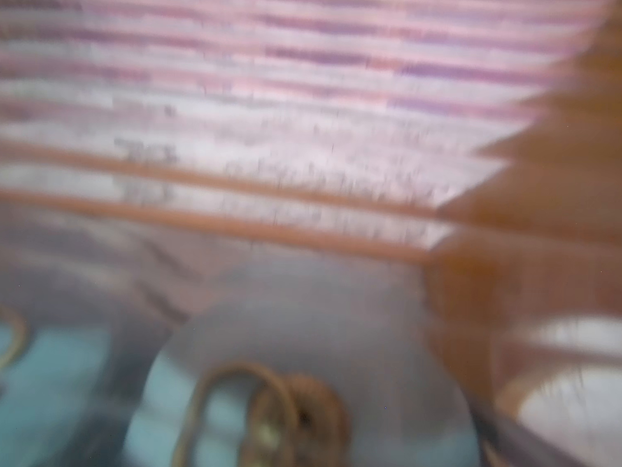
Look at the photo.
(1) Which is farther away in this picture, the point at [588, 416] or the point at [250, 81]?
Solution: the point at [250, 81]
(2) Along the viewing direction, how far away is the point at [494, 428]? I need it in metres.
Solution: 0.071 m
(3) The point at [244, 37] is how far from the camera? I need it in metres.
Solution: 0.319 m
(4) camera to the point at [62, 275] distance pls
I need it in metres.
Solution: 0.176 m
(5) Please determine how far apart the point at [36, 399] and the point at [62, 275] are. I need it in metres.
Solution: 0.069 m
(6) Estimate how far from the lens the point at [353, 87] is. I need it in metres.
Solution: 0.294 m
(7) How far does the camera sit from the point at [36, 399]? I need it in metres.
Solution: 0.144 m
